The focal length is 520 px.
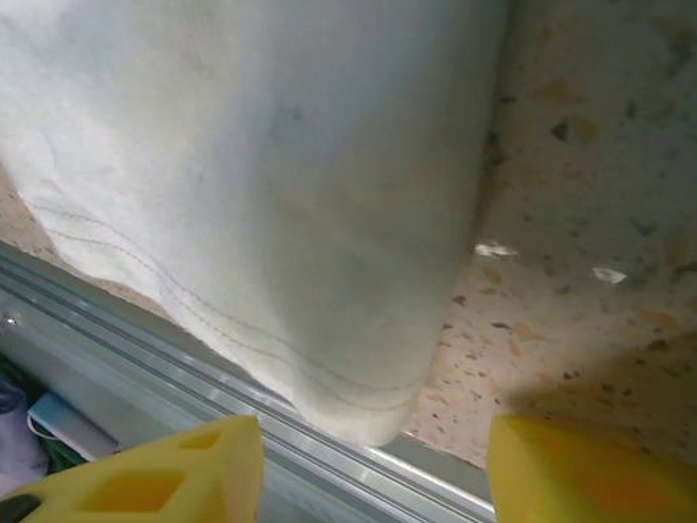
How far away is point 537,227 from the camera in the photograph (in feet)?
0.195

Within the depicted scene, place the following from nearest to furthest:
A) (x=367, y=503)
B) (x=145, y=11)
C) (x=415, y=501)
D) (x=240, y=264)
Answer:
(x=145, y=11) < (x=240, y=264) < (x=415, y=501) < (x=367, y=503)

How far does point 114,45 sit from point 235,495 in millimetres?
67

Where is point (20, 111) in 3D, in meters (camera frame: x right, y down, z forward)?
(-0.061, -0.028, 0.097)

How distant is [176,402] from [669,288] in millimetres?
243

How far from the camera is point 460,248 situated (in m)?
0.069

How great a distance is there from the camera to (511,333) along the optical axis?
0.076 metres

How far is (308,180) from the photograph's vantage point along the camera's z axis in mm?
68

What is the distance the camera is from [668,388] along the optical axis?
0.066m

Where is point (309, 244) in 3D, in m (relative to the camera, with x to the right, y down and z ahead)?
(-0.006, -0.002, 0.077)

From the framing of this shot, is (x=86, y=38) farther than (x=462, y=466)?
No

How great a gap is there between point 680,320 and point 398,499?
0.441 feet

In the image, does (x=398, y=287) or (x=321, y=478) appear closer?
(x=398, y=287)

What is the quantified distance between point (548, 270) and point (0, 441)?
0.807 meters

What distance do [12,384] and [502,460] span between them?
724mm

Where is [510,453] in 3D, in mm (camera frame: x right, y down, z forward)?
(25, 30, 79)

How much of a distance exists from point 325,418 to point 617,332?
58mm

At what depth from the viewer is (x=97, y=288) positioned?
19.4cm

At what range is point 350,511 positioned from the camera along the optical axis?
21.2 cm

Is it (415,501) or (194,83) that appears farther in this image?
(415,501)

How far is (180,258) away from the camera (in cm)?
10.0

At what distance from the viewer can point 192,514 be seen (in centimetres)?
6.2

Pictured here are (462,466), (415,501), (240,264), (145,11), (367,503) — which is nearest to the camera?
(145,11)
